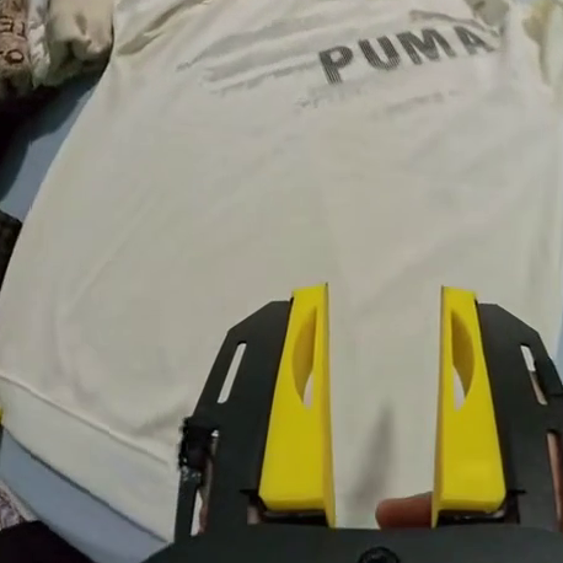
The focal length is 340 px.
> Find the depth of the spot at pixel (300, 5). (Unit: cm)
roughly 42.8 cm
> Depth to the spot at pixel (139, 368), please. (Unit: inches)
roughly 12.4 in
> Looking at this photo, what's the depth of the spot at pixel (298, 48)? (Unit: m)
roughly 0.392 m
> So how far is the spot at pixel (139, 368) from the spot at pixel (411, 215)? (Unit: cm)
roughly 28.6 cm
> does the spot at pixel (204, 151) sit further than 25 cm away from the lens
yep
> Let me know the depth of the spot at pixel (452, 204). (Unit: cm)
roughly 27.5 cm
